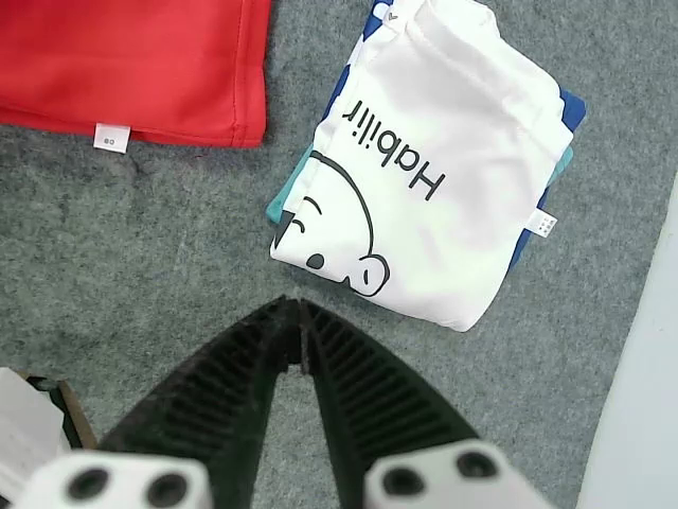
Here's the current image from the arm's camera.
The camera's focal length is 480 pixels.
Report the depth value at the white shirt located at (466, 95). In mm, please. 258 millimeters.
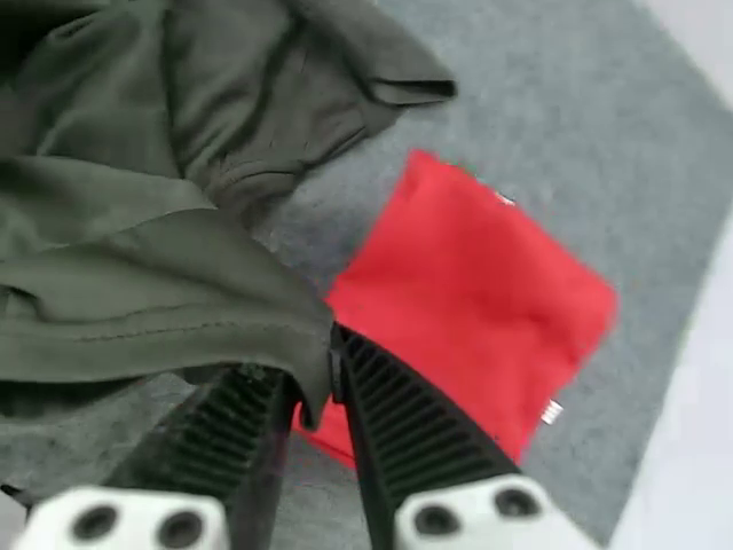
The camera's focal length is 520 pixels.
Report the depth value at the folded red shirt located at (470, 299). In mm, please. 296 millimeters.
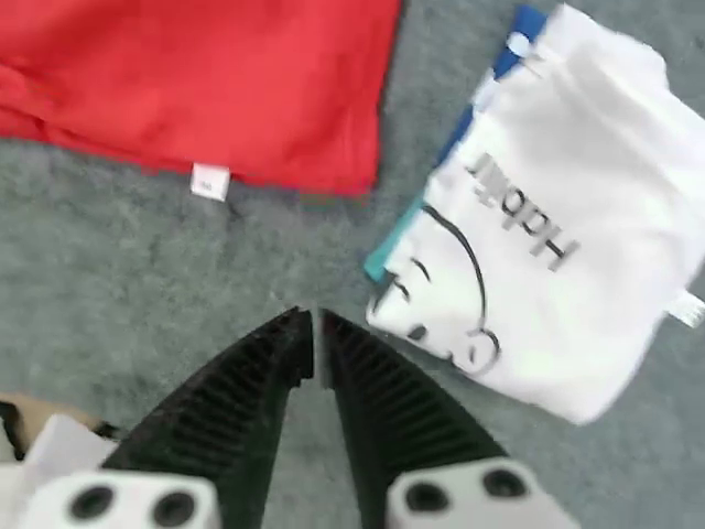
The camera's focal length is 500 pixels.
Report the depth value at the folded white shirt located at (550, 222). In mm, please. 247 millimeters.
